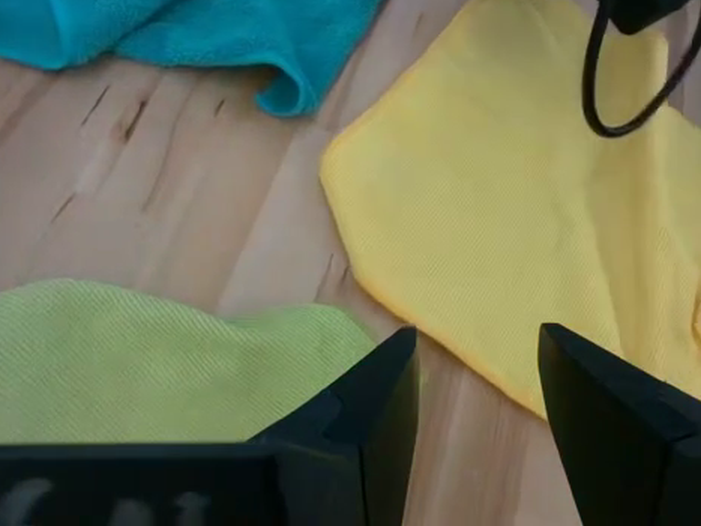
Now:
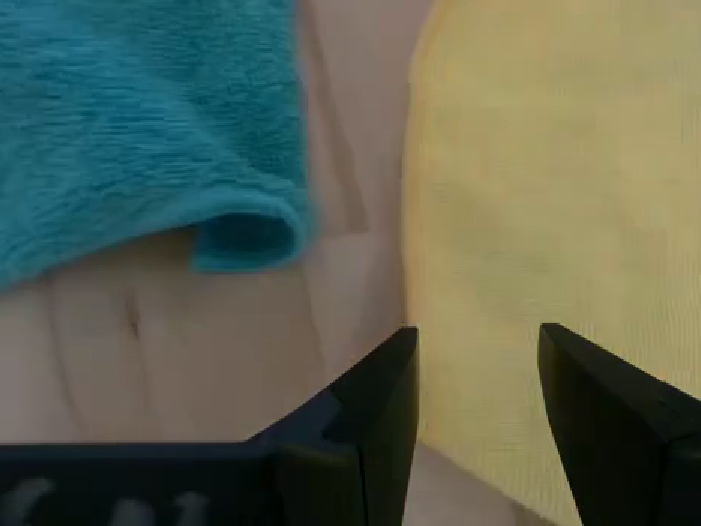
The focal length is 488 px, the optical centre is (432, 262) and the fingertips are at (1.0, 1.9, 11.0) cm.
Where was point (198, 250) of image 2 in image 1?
[263, 91]
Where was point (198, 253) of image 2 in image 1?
[260, 92]
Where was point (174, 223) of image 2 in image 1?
[247, 63]
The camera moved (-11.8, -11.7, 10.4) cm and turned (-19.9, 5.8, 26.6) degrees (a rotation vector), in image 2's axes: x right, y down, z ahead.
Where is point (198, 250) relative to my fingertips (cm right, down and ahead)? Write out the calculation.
Same point in image 1: (263, 91)
Lens distortion: small
With the camera's turn undone = (263, 91) rotated by (19.9, -5.8, -26.6) degrees = (52, -4)
Shift in y = -4 - 250 = -254 px
Pixels from centre = -4 - 262 = -266 px
Depth = (focal length * move down - pixels from centre * move ahead) / shift = (488 * (-11.7) - (-266) * 10.4) / (-254) = (-5709.6 - (-2766.4)) / (-254) = -2943.2 / (-254) = 11.6 cm
Right of the camera = (x - centre x) * depth / focal length = (198 - 432) * 11.6 / 488 = -5.6 cm
Down from the camera = (y - centre y) * depth / focal length = (250 - 262) * 11.6 / 488 = -0.3 cm
From the fingertips = (right, down, depth) - fingertips = (-5.6, -0.3, 11.6) - (1.0, 1.9, 11.0) = (-6.6, -2.2, 0.6) cm
Would closing now pinch that exact spot? no
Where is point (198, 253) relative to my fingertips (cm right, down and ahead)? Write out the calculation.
Same point in image 1: (260, 92)
Lens distortion: small
With the camera's turn undone = (260, 92) rotated by (19.9, -5.8, -26.6) degrees = (49, -1)
Shift in y = -1 - 253 = -254 px
Pixels from centre = -1 - 262 = -263 px
Depth = (focal length * move down - pixels from centre * move ahead) / shift = (488 * (-11.7) - (-263) * 10.4) / (-254) = (-5709.6 - (-2735.2)) / (-254) = -2974.4 / (-254) = 11.7 cm
Right of the camera = (x - centre x) * depth / focal length = (198 - 432) * 11.7 / 488 = -5.6 cm
Down from the camera = (y - centre y) * depth / focal length = (253 - 262) * 11.7 / 488 = -0.2 cm
From the fingertips = (right, down, depth) - fingertips = (-5.6, -0.2, 11.7) - (1.0, 1.9, 11.0) = (-6.6, -2.1, 0.7) cm
Would closing now pinch that exact spot? no
